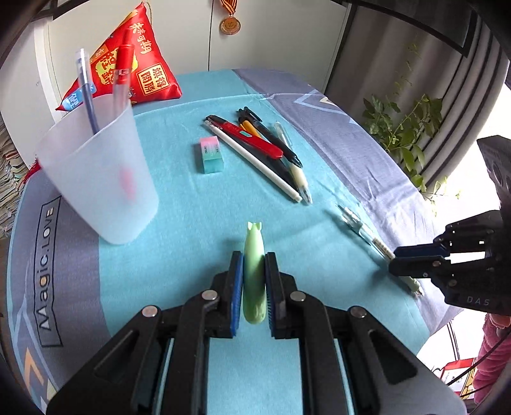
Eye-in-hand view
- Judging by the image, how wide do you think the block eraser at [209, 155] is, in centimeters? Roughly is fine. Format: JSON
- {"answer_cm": 2}
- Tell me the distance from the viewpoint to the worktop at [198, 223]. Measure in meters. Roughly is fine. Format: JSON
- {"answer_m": 0.15}
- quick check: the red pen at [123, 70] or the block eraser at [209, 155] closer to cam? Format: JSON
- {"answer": "red pen"}
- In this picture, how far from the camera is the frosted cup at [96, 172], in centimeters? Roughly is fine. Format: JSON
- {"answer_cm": 8}
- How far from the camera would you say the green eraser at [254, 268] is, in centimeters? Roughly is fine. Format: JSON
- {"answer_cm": 11}
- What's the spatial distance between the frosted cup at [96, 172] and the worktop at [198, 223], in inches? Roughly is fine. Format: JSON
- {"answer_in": 4}
